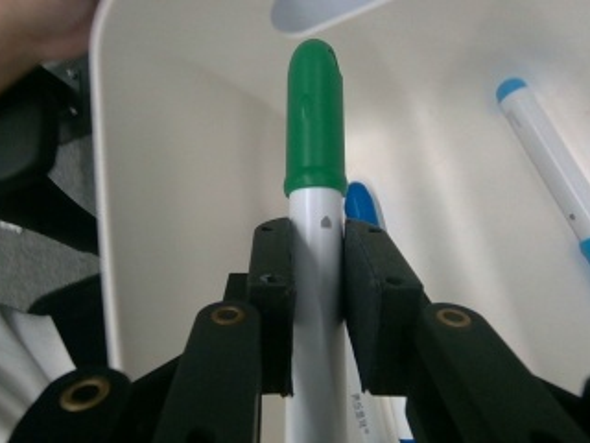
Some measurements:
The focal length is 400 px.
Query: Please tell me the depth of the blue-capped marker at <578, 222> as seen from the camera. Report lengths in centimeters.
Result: approximately 18.9 cm
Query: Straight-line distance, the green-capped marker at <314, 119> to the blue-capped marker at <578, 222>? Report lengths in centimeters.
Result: approximately 15.8 cm
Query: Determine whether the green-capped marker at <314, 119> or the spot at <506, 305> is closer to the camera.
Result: the green-capped marker at <314, 119>
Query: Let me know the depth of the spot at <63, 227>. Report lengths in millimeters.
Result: approximately 437 mm
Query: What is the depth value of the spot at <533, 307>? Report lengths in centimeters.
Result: approximately 19.2 cm
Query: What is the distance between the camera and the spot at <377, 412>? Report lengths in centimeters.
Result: approximately 19.2 cm
